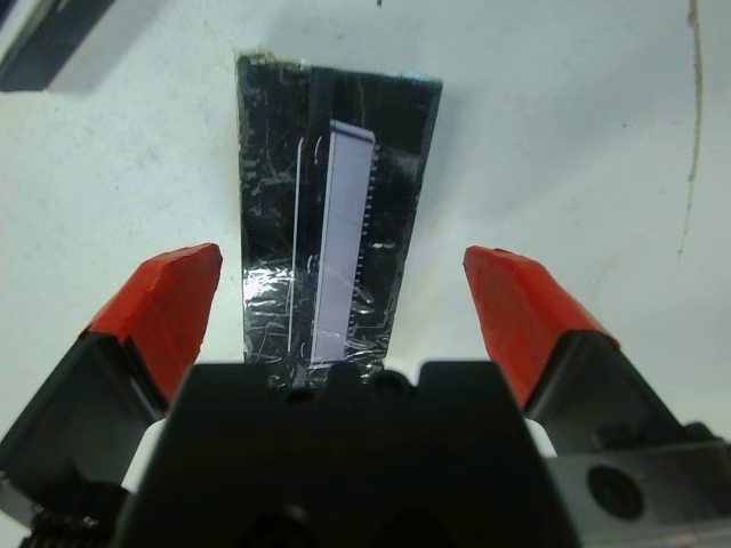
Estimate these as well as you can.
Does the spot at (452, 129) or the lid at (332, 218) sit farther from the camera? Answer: spot at (452, 129)
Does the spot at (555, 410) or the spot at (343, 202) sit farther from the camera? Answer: spot at (343, 202)
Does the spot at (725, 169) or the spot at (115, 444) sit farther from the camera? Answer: spot at (725, 169)
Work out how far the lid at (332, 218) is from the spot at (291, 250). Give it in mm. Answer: 19
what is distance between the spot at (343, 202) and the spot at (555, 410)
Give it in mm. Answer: 82
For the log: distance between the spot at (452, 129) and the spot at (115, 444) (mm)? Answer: 148
